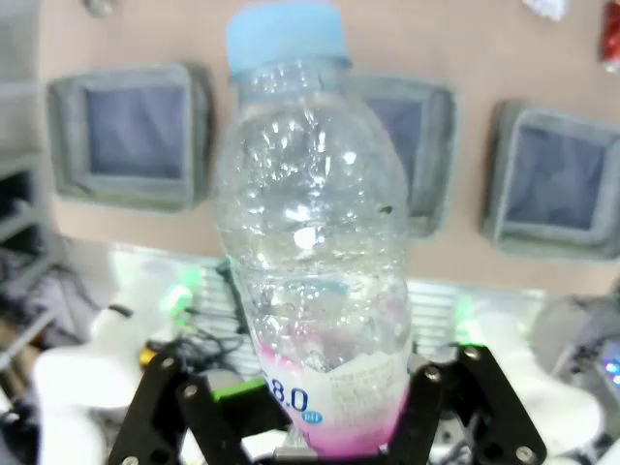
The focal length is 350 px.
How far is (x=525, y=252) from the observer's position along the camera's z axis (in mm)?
469

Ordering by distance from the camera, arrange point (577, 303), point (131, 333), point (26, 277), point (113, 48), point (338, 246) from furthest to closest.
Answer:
point (577, 303) > point (26, 277) > point (131, 333) > point (113, 48) > point (338, 246)

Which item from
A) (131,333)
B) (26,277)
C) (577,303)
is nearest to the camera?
(131,333)

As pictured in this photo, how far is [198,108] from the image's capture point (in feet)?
1.484

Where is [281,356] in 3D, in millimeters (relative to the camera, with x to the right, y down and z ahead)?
(-7, 30, 91)

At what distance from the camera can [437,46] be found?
43.1 cm

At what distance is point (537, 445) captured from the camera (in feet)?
0.220

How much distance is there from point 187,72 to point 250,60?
0.401 metres

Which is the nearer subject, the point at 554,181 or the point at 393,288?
the point at 393,288

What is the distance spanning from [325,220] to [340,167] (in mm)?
13

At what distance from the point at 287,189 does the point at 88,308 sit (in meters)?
2.338

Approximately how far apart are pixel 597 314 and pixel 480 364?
219.3cm

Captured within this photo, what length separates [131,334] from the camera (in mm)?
617

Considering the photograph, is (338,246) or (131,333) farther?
(131,333)

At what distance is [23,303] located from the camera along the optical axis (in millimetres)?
2026

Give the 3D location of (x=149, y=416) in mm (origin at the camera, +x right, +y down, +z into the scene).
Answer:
(-46, 50, 88)

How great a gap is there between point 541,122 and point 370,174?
0.521m

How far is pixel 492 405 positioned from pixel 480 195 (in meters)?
0.501

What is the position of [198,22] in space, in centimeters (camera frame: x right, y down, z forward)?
(-16.7, -33.5, 44.9)

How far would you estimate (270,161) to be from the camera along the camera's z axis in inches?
3.37

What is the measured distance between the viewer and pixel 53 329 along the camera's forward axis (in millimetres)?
2077

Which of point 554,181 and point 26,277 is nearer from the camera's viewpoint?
point 554,181

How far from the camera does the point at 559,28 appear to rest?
378 mm
